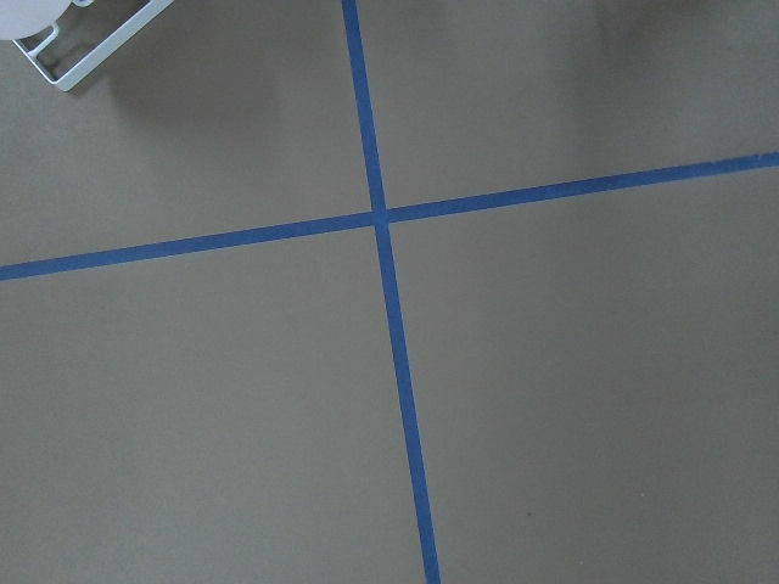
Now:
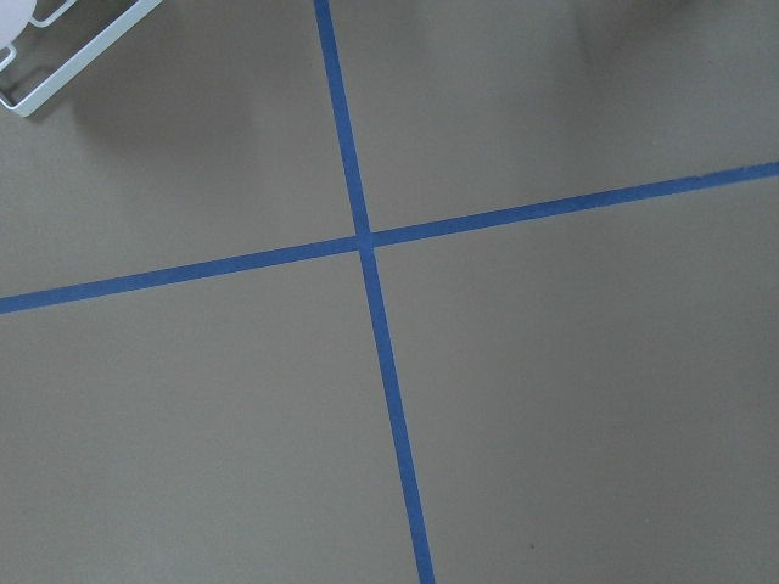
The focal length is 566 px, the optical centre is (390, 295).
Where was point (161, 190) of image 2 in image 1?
[189, 163]
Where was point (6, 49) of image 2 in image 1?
[50, 27]
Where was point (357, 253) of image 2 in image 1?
[372, 228]
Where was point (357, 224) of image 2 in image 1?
[373, 200]
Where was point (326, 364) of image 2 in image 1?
[339, 333]
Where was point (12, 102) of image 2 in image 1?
[54, 77]
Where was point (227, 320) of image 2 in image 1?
[247, 288]
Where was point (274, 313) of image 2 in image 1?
[292, 283]
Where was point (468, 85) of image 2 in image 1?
[485, 68]
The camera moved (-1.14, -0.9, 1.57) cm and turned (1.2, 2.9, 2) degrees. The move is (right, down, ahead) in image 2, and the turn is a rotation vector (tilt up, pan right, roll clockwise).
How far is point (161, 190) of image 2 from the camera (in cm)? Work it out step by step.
Match in image 1: (189, 163)
Lens distortion: small
Without the rotation = (189, 163) rotated by (-1.2, -2.9, -2) degrees = (153, 181)
Shift in y = 181 - 190 = -9 px, too small to triangulate
Depth by eye: about 37.0 cm
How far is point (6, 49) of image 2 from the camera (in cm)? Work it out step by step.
Match in image 1: (50, 27)
Lens distortion: small
Without the rotation = (50, 27) rotated by (-1.2, -2.9, -2) degrees = (4, 46)
Shift in y = 46 - 49 = -3 px, too small to triangulate
Depth by eye: about 36.4 cm
